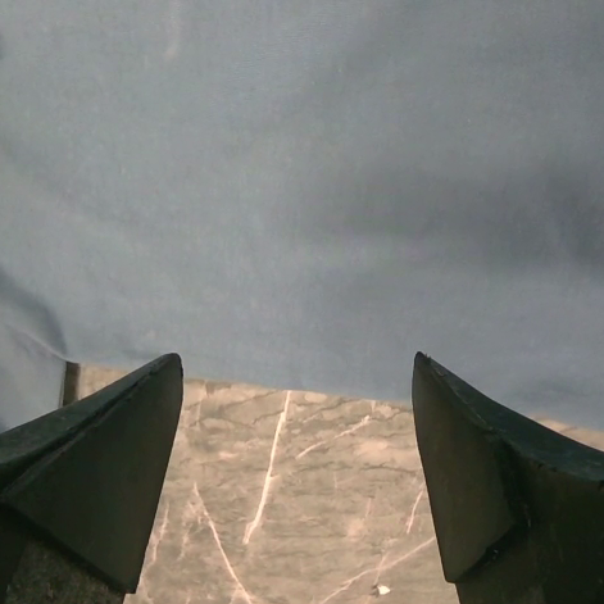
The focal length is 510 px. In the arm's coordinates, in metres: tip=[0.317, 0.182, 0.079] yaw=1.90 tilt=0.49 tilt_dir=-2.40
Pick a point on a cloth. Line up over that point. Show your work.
Cloth: at (293, 192)
Going straight down, the gripper lands at: (334, 284)
Error right in the image ≈ -0.017 m
Error up in the image ≈ 0.037 m
Image right, in the arm's axes = (cos(yaw), sin(yaw)) = (cos(1.90), sin(1.90)) = (-0.323, 0.946)
Image up, in the arm's axes = (-sin(yaw), cos(yaw)) = (-0.946, -0.323)
Move = error right × image right + error up × image up = -0.017 × (-0.323, 0.946) + 0.037 × (-0.946, -0.323) = (-0.030, -0.028) m
Target = tip + move = (0.317, 0.182) + (-0.030, -0.028) = (0.287, 0.154) m
Distance to move = √((-0.030)² + (-0.028)²) = 0.041 m
Already lined up (within 0.02 m)? 0.041 ≥ 0.02, so no
